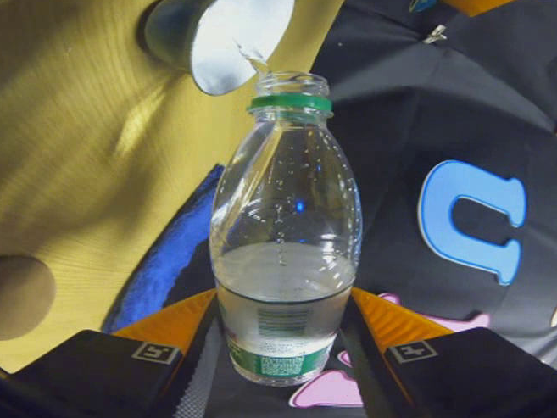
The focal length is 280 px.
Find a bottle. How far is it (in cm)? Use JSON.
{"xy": [285, 234], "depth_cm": 9.7}
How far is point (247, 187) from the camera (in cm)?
10.0
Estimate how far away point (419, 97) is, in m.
0.578
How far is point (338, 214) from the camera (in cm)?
10.0
